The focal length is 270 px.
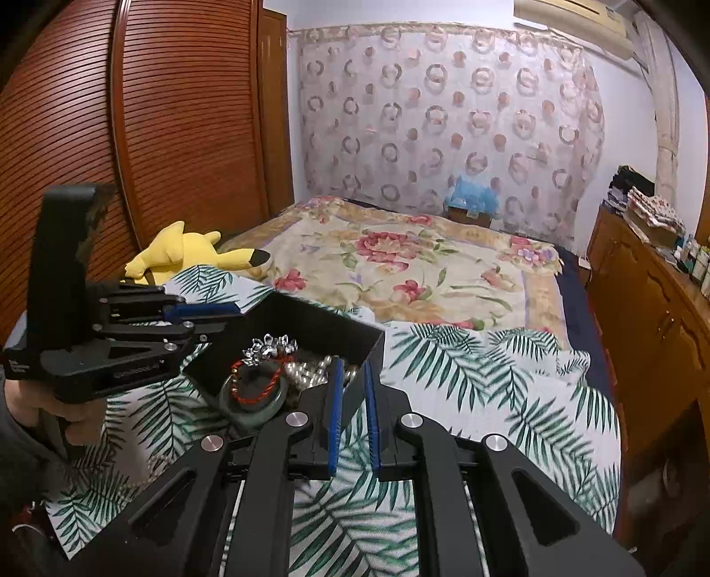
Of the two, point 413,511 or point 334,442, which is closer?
point 334,442

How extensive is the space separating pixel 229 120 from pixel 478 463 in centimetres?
134.3

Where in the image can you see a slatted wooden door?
(133, 133)

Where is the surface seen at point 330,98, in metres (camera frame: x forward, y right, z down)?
(1.700, -0.180, -1.556)

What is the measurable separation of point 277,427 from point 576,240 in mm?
2219

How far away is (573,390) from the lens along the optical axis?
0.697 ft

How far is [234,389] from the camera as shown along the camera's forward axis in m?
0.217

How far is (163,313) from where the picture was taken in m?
0.174

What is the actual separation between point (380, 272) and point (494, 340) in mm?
455

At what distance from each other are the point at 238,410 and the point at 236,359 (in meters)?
0.063

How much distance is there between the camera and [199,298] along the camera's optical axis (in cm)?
36.5

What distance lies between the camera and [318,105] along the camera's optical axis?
5.824 ft

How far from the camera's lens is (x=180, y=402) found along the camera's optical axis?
22.8 centimetres

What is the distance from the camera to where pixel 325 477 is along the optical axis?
6.8cm

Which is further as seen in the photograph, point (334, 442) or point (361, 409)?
point (361, 409)

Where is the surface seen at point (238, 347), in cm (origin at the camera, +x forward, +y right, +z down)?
(24.8, -11.3, 4.7)

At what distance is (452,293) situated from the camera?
83.5 cm

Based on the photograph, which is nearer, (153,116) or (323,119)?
(153,116)
